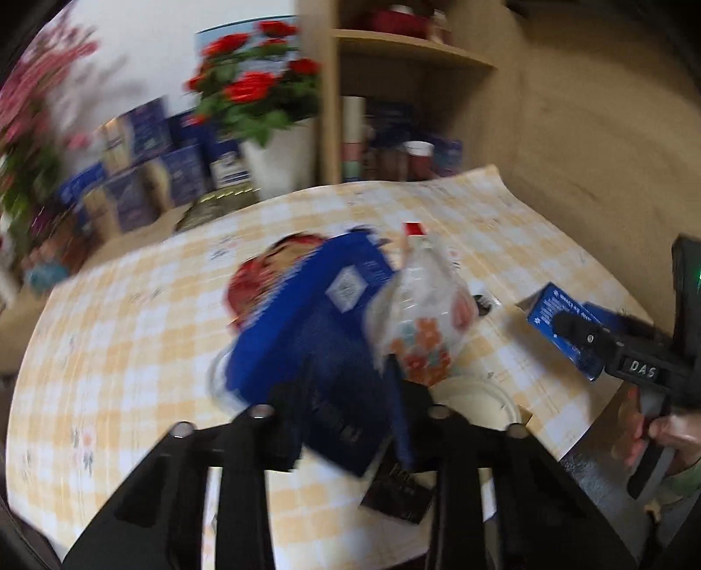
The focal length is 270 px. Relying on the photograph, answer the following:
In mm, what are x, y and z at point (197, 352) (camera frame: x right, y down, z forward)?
(-171, 69, 267)

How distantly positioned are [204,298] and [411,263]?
27.1 cm

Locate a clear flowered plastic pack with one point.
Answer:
(420, 316)

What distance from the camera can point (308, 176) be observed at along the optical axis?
559 mm

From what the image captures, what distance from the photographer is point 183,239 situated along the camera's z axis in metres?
0.443

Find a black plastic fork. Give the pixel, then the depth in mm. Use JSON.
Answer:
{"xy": [482, 302], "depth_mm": 312}

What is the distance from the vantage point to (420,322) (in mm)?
225

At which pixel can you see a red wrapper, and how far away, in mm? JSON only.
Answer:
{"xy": [267, 272], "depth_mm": 221}

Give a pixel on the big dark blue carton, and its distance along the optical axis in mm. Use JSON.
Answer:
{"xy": [324, 333], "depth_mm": 168}

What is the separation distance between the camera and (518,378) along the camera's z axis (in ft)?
0.779

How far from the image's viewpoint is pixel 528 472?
4.7cm

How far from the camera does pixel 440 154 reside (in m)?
0.677

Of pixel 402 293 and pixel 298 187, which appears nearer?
pixel 402 293

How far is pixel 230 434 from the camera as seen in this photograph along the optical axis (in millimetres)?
57

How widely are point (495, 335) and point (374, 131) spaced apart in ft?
2.319

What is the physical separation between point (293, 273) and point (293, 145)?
416mm

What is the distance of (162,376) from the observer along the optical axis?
9.46 inches

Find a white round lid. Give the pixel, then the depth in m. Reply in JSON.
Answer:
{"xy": [477, 403], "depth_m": 0.187}

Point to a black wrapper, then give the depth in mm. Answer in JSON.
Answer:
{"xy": [398, 490], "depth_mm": 158}

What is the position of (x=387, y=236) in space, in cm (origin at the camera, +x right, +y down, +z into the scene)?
(6.2, -8.8, 42.8)

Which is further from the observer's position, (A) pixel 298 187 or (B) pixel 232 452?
(A) pixel 298 187

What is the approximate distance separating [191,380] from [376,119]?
2.681 feet
